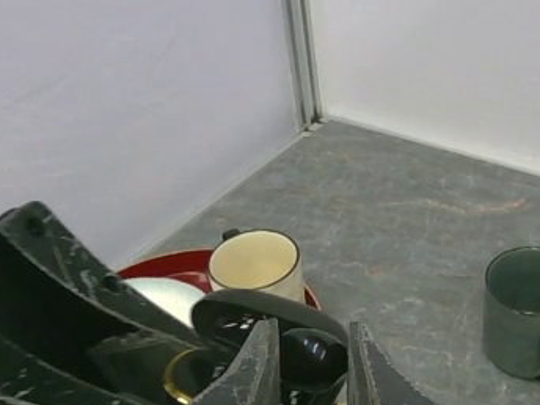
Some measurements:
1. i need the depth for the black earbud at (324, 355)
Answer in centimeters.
Approx. 14.5 cm.
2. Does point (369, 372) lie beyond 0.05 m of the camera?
Yes.
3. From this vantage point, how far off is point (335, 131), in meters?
Approx. 0.943 m.
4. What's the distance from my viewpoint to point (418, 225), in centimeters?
Approx. 72.5 cm.
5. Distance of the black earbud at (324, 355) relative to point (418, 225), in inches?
Approx. 23.7 in.
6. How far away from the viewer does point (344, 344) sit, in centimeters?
Approx. 14.5 cm.
